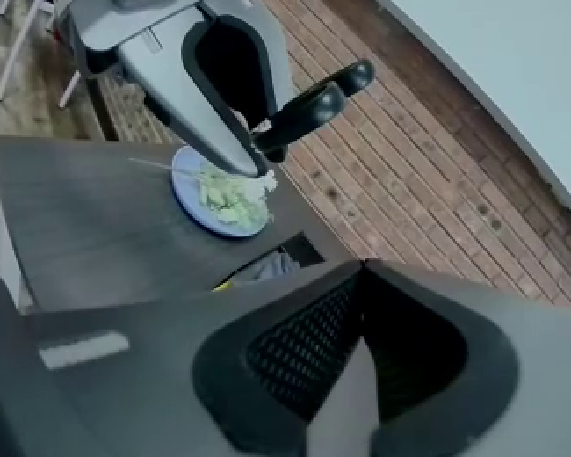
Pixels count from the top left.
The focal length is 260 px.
> Of point (492,125) and point (215,99), is the latter farther from the camera?
A. No B. Yes
A.
> I need to know: is point (547,71) nearer the camera than point (378,20) is?
A. No B. Yes
B.
> Between point (426,11) and point (151,0), what's closest to the camera?
A. point (151,0) B. point (426,11)
A.
> How far is point (547,71) from point (492,125)?
A. 0.153 m B. 0.257 m
B.
> Kindly provide the distance between point (506,6) and point (378,20).
A. 0.457 m B. 0.961 m C. 0.663 m D. 1.394 m
A.
